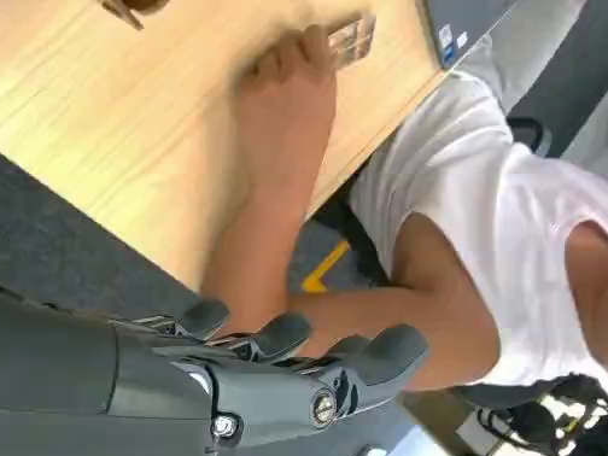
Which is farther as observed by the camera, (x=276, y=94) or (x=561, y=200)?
(x=561, y=200)

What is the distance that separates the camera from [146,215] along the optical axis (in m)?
0.486

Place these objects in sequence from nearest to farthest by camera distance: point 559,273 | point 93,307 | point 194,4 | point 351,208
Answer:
point 194,4
point 559,273
point 351,208
point 93,307

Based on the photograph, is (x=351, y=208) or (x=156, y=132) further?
(x=351, y=208)

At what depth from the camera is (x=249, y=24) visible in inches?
17.63

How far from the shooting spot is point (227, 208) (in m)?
0.548

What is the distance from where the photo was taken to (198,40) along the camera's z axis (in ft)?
1.398

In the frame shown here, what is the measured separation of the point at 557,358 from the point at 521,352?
4.5cm

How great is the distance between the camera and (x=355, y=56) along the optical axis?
0.534 meters

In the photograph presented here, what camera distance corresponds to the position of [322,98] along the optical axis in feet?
1.490

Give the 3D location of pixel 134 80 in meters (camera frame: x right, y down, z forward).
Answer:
(-0.137, -0.119, 0.410)

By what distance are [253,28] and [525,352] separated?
458mm

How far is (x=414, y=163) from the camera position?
0.721 m

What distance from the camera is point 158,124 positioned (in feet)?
1.459

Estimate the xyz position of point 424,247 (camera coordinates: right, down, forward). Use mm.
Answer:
(148, 24, 661)

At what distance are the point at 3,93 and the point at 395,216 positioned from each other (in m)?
0.514

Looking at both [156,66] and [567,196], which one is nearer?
[156,66]

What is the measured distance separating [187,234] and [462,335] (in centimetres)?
31.8

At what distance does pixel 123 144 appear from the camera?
43.3 cm

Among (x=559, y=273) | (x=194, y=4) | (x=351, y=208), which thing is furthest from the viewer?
(x=351, y=208)

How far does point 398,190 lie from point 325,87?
0.307 m

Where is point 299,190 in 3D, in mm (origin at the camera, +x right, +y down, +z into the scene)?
(-5, -35, 485)

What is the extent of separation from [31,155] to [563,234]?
560 millimetres
